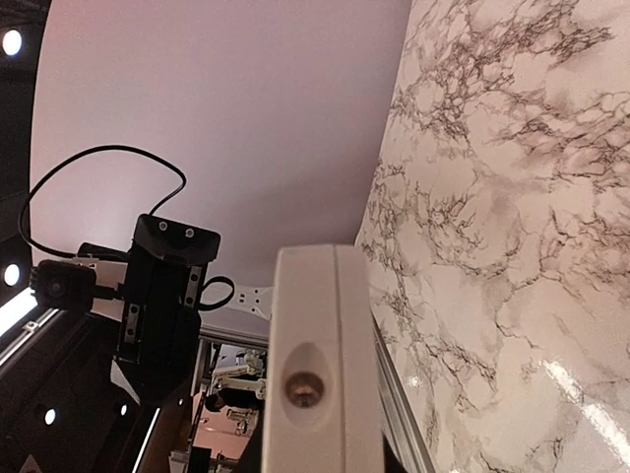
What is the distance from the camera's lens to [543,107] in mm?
210

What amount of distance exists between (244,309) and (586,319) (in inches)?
21.10

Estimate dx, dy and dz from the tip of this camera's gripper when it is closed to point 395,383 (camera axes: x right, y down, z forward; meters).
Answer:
(0.103, 0.128, 0.277)

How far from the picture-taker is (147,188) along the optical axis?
0.76 metres

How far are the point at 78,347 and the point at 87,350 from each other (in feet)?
0.66

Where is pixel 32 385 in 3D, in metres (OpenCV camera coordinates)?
(-2.624, 1.448, 2.277)

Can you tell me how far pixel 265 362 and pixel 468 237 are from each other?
1.24m

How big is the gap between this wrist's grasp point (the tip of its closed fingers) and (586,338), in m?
0.17

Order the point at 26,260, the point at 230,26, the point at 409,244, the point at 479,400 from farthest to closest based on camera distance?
the point at 26,260
the point at 230,26
the point at 409,244
the point at 479,400

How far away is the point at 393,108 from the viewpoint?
63.8 centimetres

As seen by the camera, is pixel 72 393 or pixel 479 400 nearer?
pixel 479 400

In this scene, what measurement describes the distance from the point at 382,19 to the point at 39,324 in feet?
3.54

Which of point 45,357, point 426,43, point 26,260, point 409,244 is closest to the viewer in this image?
point 409,244

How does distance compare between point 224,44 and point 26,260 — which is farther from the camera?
point 26,260

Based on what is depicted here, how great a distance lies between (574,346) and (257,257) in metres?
0.72

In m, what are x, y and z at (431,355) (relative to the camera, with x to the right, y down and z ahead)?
(0.131, 0.127, 0.326)

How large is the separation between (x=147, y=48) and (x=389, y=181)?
62.5cm

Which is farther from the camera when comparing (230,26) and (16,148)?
(16,148)

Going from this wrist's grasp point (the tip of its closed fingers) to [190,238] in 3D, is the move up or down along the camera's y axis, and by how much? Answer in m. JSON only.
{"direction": "up", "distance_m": 0.048}

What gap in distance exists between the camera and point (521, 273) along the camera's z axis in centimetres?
22.0

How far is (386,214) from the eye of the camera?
0.58 meters

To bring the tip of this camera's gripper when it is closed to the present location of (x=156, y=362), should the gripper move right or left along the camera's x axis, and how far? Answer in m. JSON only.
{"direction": "left", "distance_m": 0.125}

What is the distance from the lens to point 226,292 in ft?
2.10

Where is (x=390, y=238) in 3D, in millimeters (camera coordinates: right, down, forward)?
(133, 8, 534)

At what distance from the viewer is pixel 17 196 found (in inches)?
78.39

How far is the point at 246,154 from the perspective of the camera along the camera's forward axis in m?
0.74

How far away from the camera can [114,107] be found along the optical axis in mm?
690
